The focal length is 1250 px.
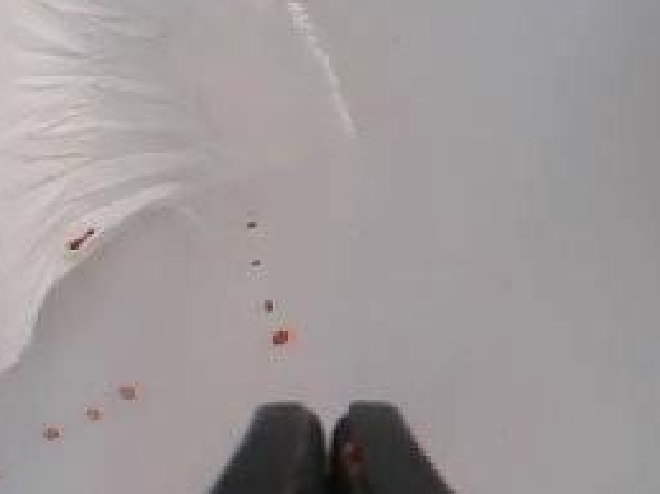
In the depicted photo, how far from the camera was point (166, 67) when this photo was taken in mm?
579

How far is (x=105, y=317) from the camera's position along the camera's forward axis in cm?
63.7

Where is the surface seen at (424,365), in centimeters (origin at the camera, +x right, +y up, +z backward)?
(4.9, -6.1, -65.6)

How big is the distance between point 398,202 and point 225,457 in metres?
0.165

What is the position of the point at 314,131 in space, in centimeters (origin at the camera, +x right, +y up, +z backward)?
(-0.7, 5.6, -60.0)

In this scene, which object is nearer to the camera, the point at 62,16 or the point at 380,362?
the point at 62,16

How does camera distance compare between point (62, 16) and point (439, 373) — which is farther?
point (439, 373)

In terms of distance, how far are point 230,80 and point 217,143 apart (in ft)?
0.107

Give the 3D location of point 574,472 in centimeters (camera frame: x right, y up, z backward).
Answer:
(13.0, -12.0, -67.8)

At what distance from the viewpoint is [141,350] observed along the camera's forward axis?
2.115 feet

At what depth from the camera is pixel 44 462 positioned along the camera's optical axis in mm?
660

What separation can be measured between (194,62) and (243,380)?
17.3 centimetres

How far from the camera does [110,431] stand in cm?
65.8

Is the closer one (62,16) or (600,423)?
(62,16)

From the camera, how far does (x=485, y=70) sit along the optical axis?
1.994 ft

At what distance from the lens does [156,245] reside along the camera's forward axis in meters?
0.627

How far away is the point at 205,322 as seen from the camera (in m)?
0.642

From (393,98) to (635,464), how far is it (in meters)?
0.239

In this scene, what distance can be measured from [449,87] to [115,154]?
164mm

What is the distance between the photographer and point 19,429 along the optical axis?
0.654m

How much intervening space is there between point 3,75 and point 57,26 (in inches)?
1.31
